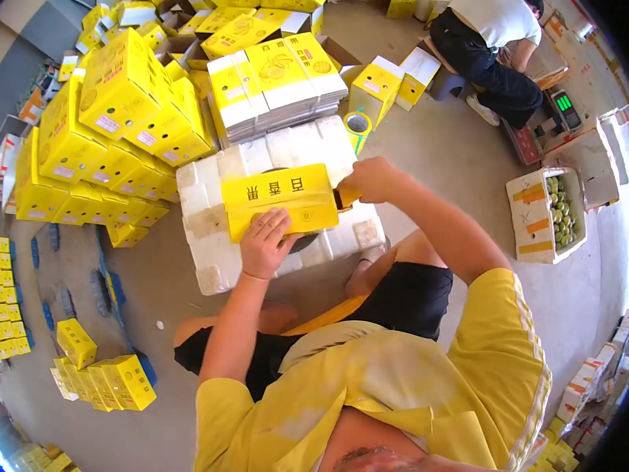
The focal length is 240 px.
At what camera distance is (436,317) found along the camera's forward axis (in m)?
0.489

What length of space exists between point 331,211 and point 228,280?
380 millimetres

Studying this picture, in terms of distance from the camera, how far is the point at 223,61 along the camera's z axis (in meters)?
0.583

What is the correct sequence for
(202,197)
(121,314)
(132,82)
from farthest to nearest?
1. (121,314)
2. (202,197)
3. (132,82)

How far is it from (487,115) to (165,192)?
1573 millimetres

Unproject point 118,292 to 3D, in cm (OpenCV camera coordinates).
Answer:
(-101.1, 30.6, 92.1)

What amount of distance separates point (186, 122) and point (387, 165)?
51.7 centimetres

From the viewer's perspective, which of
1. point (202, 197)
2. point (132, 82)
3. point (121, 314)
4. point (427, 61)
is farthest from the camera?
point (121, 314)

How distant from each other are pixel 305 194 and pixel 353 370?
1.180 ft

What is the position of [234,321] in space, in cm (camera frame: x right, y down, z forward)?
(-15.2, 16.6, 42.8)

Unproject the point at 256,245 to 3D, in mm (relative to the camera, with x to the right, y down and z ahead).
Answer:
(-115, 19, 472)

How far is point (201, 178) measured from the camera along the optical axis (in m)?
0.685

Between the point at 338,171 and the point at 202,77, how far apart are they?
785 mm

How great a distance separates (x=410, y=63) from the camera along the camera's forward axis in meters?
0.763

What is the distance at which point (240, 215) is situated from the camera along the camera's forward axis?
0.509m

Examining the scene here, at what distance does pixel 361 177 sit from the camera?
46.5 centimetres

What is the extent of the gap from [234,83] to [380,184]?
20.87 inches

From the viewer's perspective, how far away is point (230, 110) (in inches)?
23.03

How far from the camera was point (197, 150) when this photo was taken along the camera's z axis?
654 mm

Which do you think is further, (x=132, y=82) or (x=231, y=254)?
(x=231, y=254)

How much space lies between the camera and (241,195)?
0.513 meters

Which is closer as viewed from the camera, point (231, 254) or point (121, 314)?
point (231, 254)
